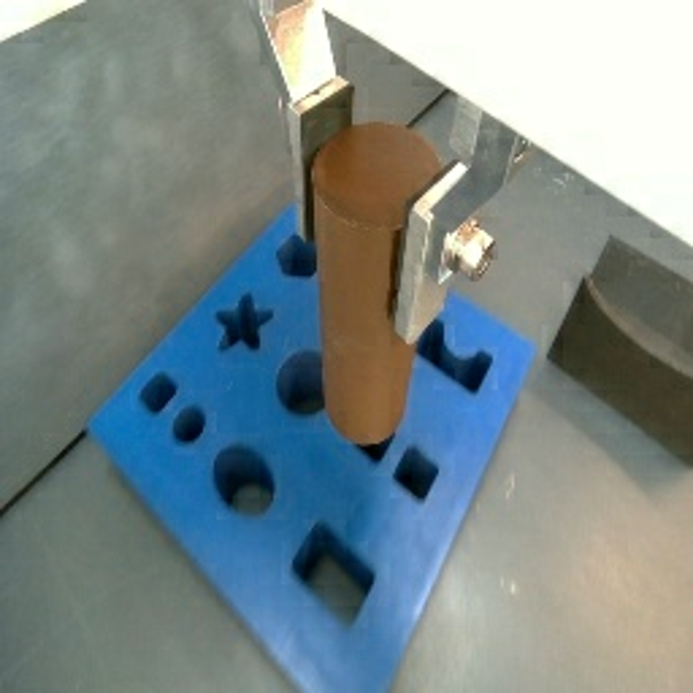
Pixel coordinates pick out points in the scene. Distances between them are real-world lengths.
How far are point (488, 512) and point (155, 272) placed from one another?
31.0 centimetres

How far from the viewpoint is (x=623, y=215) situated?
17.71 inches

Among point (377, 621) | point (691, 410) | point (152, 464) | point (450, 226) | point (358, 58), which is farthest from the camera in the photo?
point (358, 58)

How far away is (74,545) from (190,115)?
0.282 meters

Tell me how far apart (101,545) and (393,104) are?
17.87 inches

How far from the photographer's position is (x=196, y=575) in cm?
28.9

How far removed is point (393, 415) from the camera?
198 mm

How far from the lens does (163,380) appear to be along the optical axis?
12.23 inches

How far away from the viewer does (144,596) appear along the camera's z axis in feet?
0.933

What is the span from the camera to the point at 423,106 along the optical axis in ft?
1.763

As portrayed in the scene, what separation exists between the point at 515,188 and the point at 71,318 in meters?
0.451

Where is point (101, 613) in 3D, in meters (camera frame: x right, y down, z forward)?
(-0.159, 0.132, 0.281)

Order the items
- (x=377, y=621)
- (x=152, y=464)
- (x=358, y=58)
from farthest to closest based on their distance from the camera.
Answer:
(x=358, y=58) > (x=152, y=464) > (x=377, y=621)

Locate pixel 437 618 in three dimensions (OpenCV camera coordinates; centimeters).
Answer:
(6.4, 13.1, 27.4)

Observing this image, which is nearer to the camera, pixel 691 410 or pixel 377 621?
pixel 377 621

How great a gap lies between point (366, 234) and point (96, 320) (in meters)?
0.301

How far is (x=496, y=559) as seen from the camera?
29.1 cm

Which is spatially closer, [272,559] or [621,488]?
[272,559]

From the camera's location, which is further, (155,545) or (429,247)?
(155,545)

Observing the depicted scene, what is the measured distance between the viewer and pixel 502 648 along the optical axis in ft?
0.871

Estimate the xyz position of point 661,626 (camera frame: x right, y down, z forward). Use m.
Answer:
(0.207, 0.133, 0.269)

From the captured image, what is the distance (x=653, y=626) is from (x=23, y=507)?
44.4 centimetres

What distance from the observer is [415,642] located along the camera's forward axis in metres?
0.268
